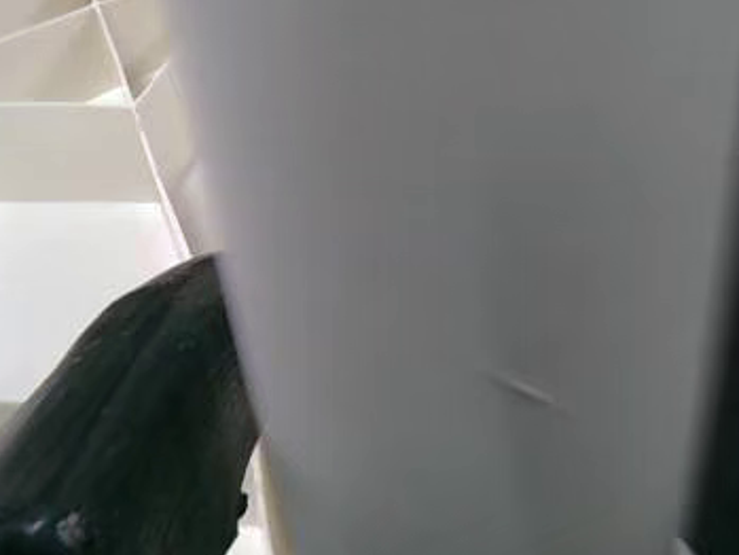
What depth does the camera see point <585, 443> at?
The estimated depth of point <585, 443> from the camera is 6.3 centimeters.

Say how far point <585, 443> is from point <505, 380>.
The vector from point <585, 443> to point <505, 380> has a length of 1.0 centimeters.

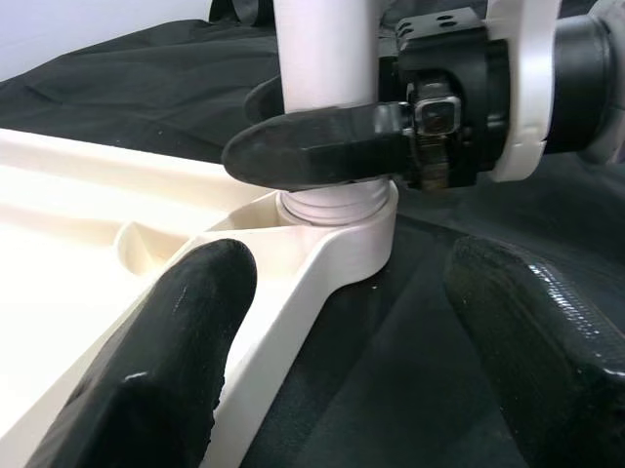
What depth does the camera see point <516, 281> at?
The estimated depth of point <516, 281> from the camera is 7.1 centimeters.

Say how far point <503, 78> is from point <8, 334>.
The vector from point <503, 78> to point <8, 334> has a length of 18.9 centimeters.

